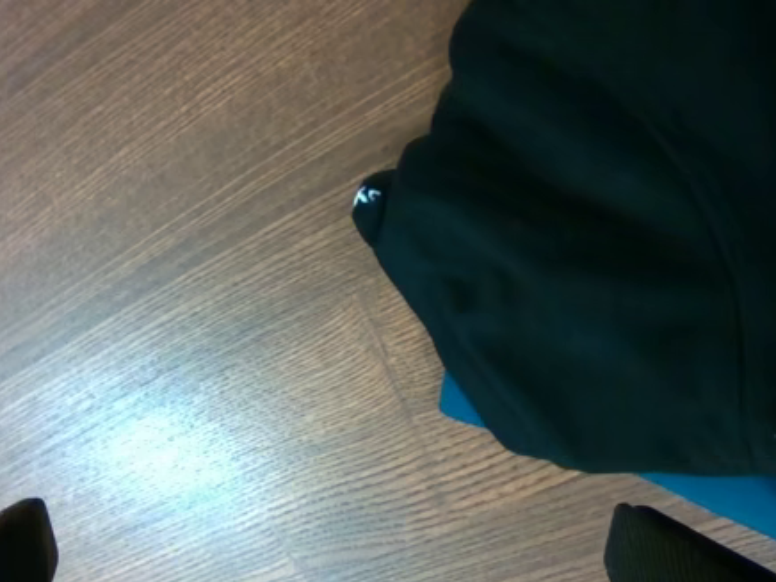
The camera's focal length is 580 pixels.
4.3 in forward along the gripper axis — would that still leave it short of the cloth at x=753, y=501? Yes or no?
no
how far till the fingertips are even with the black garment at x=630, y=232
Give it in inches. Roughly is fine.
4 in from the fingertips.
To center the black garment at x=630, y=232 on the gripper's axis, what sideways and vertical motion is required in inches? Roughly is fine.
Just 4 in right and 1 in up.
